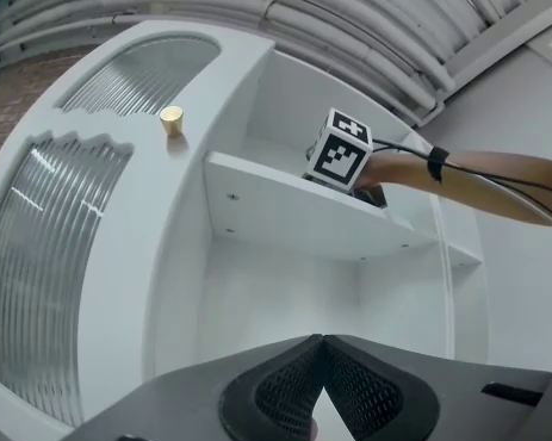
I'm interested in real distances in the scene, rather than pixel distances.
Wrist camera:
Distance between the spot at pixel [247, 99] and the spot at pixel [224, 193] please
20 cm
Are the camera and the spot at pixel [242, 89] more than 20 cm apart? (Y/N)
Y
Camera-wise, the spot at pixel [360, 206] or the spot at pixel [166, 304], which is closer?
The spot at pixel [166, 304]
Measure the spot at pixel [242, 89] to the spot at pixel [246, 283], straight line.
34 cm
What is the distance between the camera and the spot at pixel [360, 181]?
26 cm
